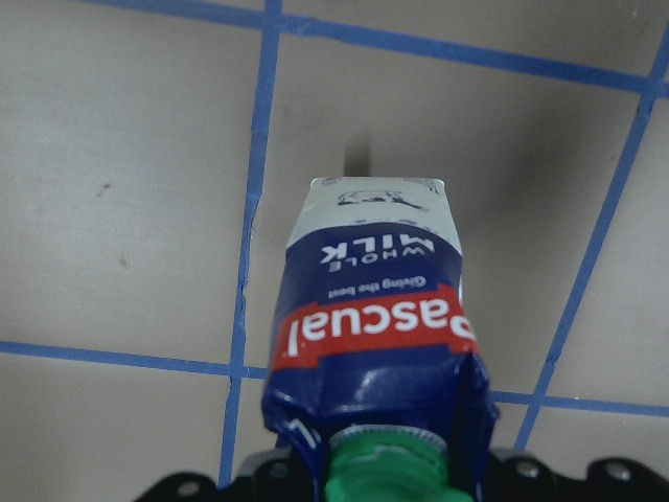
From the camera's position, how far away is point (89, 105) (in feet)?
0.95

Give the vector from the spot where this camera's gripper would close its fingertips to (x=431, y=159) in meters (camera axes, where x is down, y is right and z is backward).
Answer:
(-0.116, 0.049, -0.151)

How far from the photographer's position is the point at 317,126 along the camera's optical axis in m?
0.30

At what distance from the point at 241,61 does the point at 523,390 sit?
31.6 centimetres

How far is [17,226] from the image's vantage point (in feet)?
1.04

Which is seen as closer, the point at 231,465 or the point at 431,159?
the point at 431,159

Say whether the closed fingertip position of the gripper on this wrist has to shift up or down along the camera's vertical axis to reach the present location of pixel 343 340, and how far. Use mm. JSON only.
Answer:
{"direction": "up", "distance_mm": 36}

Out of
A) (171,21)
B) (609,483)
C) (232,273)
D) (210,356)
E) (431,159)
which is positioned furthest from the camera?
(210,356)

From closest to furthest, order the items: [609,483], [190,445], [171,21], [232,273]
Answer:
[609,483] → [171,21] → [232,273] → [190,445]

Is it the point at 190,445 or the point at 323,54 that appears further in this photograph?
the point at 190,445

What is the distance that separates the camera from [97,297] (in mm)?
337

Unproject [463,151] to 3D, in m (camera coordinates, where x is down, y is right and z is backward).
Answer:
(-0.064, 0.081, -0.309)

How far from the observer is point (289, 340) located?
0.12 m

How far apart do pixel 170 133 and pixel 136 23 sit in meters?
0.06

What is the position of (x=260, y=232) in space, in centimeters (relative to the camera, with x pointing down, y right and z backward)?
(-1.2, -5.1, -32.4)

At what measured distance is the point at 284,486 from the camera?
107 millimetres

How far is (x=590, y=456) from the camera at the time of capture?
16.26 inches

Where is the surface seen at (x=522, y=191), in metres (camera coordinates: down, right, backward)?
(-0.039, 0.122, -0.321)

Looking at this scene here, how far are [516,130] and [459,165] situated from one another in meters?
0.04

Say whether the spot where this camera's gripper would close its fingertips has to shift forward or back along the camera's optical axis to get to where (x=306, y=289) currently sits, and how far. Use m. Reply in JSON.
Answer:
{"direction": "back", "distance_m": 0.021}

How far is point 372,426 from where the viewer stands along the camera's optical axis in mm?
111

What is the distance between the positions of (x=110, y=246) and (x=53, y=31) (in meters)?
0.13

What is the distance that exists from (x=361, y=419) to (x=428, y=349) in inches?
0.88

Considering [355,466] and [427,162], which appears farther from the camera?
[427,162]

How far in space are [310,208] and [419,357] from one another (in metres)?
0.10

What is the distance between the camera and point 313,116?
297 mm

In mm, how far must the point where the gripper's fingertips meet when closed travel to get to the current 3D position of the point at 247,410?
243
